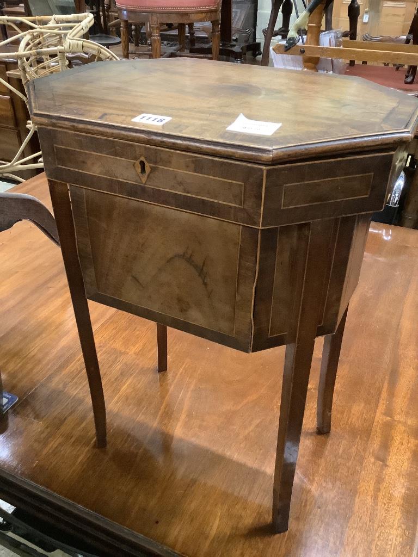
(1) Checking: how far is the drawer front @ x=157, y=175 from my camera right now?
Solution: about 46.7 in
(2) Compute the depth of the number 1118 label @ x=152, y=119 in camera coordinates.
Solution: about 47.2 in
(3) Give the depth of the white paper label @ x=253, y=126 relative to the camera.
Solution: about 46.3 in
(4) Is the point at x=244, y=438 less than 150 in out from the lens?
Solution: yes
(5) What depth does the camera see the point at x=83, y=447 at?
Solution: about 65.9 in
